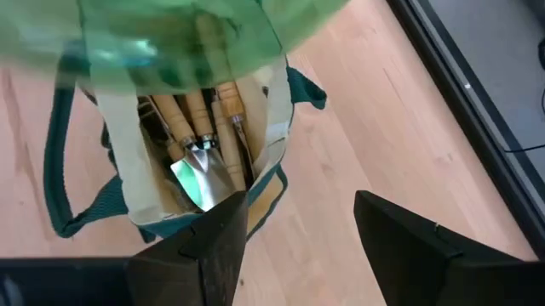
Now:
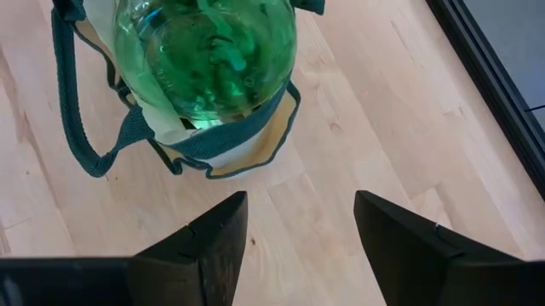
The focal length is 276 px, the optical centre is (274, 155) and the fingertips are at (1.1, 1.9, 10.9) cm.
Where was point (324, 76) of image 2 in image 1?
[318, 118]
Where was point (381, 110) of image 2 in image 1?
[373, 153]
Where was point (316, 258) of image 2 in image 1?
[303, 300]
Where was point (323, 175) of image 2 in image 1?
[314, 216]
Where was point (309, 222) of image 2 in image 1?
[298, 263]
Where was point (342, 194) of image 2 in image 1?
[332, 235]
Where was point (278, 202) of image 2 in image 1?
[268, 244]
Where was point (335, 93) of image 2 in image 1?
[328, 135]
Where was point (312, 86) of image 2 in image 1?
[307, 129]
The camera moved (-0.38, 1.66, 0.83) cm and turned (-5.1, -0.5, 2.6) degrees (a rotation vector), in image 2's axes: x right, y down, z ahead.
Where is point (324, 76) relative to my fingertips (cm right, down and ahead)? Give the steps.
Same point in image 1: (318, 118)
Lens distortion: small, but the parallax is too slight for a reliable depth
Depth ~ 32.2 cm
Right of the camera = (x - centre x) * depth / focal length = (324 - 274) * 32.2 / 276 = 5.8 cm
Down from the camera = (y - centre y) * depth / focal length = (76 - 155) * 32.2 / 276 = -9.2 cm
From the fingertips = (right, down, depth) - fingertips = (5.8, -9.2, 32.2) - (1.1, 1.9, 10.9) = (4.7, -11.1, 21.3) cm
Would the fingertips close on that exact spot? no
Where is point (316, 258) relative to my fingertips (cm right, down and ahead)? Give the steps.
Same point in image 1: (303, 300)
Lens distortion: small, but the parallax is too slight for a reliable depth
Depth ~ 27.9 cm
Right of the camera ~ 4.3 cm
Down from the camera ~ 10.6 cm
From the fingertips = (right, down, depth) - fingertips = (4.3, 10.6, 27.9) - (1.1, 1.9, 10.9) = (3.2, 8.7, 17.0) cm
Would the fingertips close on that exact spot? no
